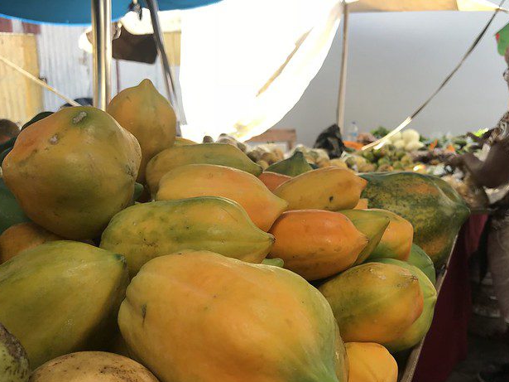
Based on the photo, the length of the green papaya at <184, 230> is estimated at 23.7 centimetres.
